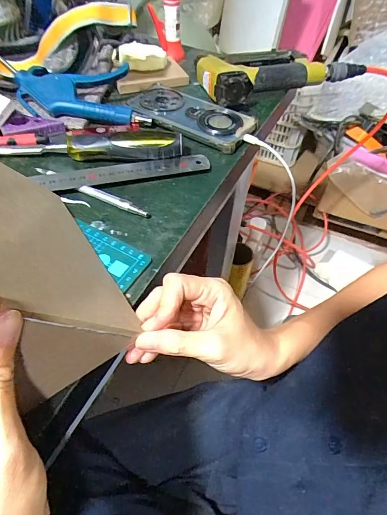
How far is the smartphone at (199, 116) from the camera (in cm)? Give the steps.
Edge pixels: (129, 97), (243, 137)
True size parallel to the image plane ≈ 15.7 cm
Apparent size = √((243 − 129)² + (137 − 97)²) = 121 px
Focal length ≈ 350 px
Distance from the camera = focal length × true size / apparent size = 350 × 15.7 / 121 = 45.4 cm
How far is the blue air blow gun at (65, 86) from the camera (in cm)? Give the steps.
Edge pixels: (13, 79), (126, 75)
True size parallel to the image plane ≈ 14.3 cm
Apparent size = √((126 − 13)² + (79 − 75)²) = 113 px
Distance from the camera = focal length × true size / apparent size = 350 × 14.3 / 113 = 44.3 cm
